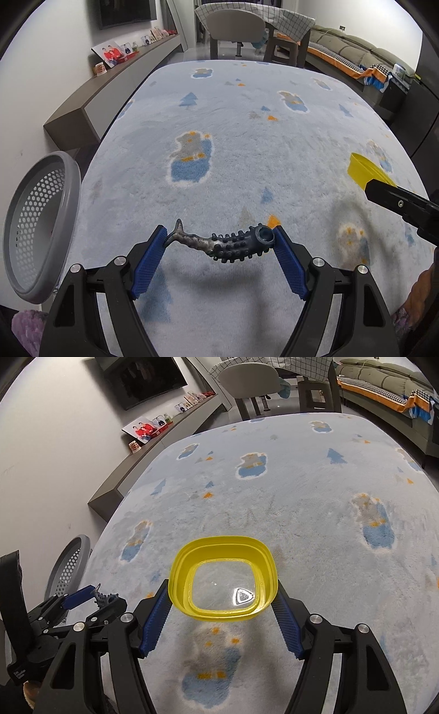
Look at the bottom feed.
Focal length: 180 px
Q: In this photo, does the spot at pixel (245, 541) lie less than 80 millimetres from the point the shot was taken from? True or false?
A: false
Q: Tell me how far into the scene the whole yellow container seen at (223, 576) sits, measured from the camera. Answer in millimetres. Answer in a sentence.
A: The whole yellow container seen at (223, 576) lies at roughly 177 millimetres from the camera.
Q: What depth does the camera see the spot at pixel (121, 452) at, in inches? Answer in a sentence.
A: The spot at pixel (121, 452) appears at a camera distance of 41.7 inches.
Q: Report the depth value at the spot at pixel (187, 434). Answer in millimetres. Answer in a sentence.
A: In this image, the depth of the spot at pixel (187, 434) is roughly 1369 millimetres.
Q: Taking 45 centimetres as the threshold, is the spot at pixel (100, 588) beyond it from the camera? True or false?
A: false
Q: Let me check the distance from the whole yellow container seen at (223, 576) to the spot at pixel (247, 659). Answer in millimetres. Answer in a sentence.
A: Measured in 3D, the distance from the whole yellow container seen at (223, 576) to the spot at pixel (247, 659) is 87 millimetres.
